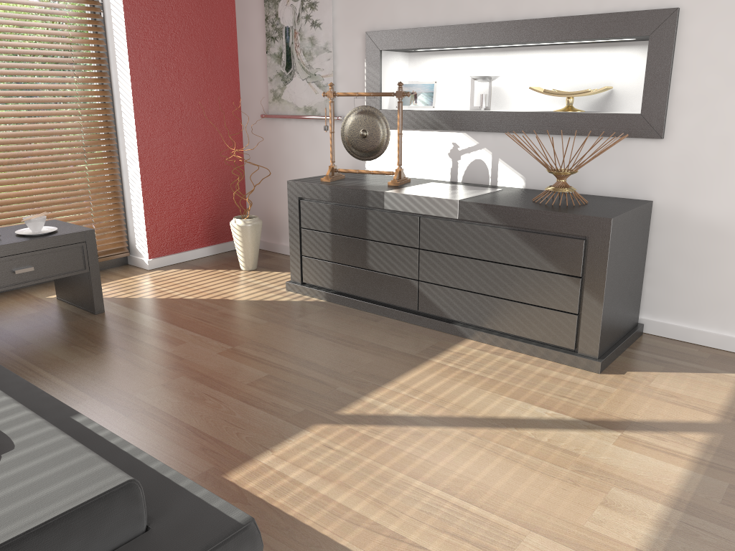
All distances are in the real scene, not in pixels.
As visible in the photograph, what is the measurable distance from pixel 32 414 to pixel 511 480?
4.14 ft

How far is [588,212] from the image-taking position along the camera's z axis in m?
2.45

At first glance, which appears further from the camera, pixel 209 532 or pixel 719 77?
pixel 719 77

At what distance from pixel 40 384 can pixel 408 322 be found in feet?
5.13

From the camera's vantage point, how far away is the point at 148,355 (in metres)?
2.65

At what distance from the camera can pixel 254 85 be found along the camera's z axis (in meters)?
4.16

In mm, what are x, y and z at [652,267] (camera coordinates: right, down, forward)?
(1261, -36, 2812)

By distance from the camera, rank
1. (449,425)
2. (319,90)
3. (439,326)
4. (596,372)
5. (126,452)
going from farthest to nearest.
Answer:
(319,90) > (439,326) > (596,372) > (449,425) > (126,452)

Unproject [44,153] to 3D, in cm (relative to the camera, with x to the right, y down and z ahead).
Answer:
(-178, -68, 351)

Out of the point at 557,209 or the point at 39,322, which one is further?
the point at 39,322

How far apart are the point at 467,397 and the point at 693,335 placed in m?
1.17

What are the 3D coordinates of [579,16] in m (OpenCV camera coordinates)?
(0.92, -1.13, 2.76)

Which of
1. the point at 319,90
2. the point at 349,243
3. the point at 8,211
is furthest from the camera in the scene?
the point at 319,90

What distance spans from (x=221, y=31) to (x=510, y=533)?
355 centimetres

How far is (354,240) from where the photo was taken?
3.14 meters

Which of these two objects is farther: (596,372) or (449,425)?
(596,372)

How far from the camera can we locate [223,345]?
9.04ft

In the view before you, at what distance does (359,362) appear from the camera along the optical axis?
2.57 metres

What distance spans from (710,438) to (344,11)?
2814 mm

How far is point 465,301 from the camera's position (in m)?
2.81

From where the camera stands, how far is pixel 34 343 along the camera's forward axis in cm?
278

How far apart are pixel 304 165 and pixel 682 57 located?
7.30ft

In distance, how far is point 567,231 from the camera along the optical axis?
8.01 feet
